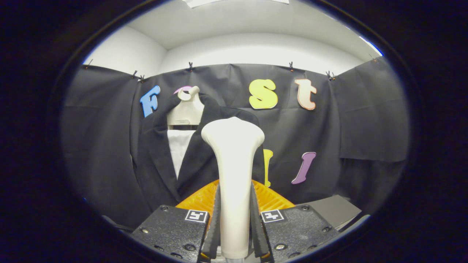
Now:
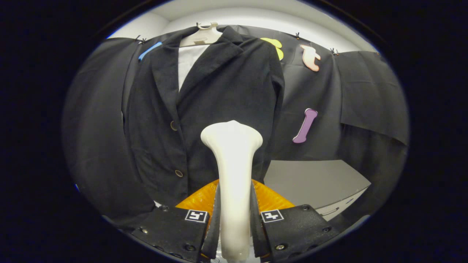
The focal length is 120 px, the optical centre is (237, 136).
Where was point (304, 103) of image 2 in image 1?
[301, 147]
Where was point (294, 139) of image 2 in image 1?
[293, 182]
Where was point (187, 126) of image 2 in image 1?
hidden
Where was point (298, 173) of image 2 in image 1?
hidden
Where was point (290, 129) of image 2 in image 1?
[288, 173]
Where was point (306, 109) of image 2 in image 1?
[303, 154]
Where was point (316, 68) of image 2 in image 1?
[312, 106]
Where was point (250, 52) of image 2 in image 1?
hidden
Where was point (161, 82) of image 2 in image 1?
[161, 168]
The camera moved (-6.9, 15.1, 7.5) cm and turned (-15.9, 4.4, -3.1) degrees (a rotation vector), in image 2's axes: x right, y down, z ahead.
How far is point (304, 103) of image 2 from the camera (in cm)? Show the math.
In image 1: (301, 147)
Lens distortion: too large to triangulate
Depth: about 67.8 cm
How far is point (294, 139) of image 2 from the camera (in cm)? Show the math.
In image 1: (293, 182)
Lens distortion: too large to triangulate
Depth: about 78.3 cm
